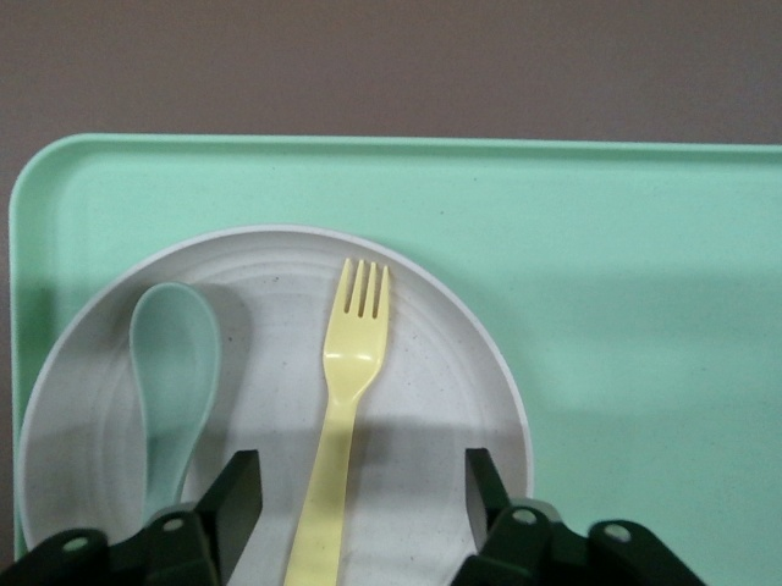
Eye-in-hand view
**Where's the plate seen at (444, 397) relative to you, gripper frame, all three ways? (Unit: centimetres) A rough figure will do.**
Estimate: 3 cm right, 1 cm up and 4 cm forward.

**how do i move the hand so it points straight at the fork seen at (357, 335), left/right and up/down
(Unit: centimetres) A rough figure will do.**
Slide 0 cm left and 4 cm up.

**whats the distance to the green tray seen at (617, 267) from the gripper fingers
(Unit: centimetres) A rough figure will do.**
I estimate 14 cm.

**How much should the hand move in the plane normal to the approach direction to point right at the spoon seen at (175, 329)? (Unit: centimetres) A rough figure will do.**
The in-plane displacement from the gripper axis to the spoon seen at (175, 329) amounts to 8 cm left and 4 cm up.

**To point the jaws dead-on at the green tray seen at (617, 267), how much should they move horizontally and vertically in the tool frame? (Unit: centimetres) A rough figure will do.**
To line the gripper up with the green tray seen at (617, 267) in its own frame, it should move 11 cm right and 7 cm up.

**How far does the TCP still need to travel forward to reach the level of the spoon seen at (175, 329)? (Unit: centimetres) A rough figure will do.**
About 4 cm.

